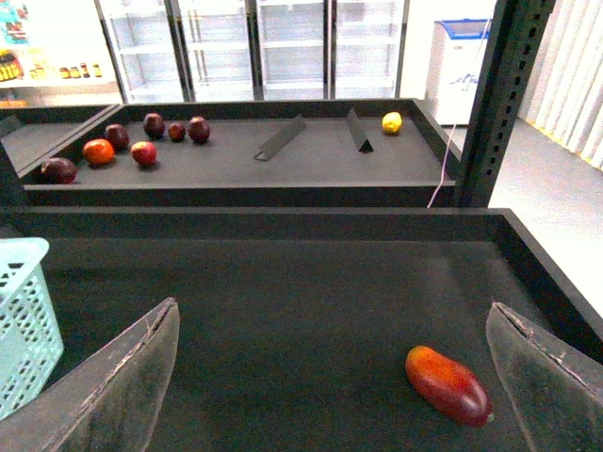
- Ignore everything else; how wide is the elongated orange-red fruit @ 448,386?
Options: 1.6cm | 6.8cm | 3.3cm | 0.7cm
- 6.8cm
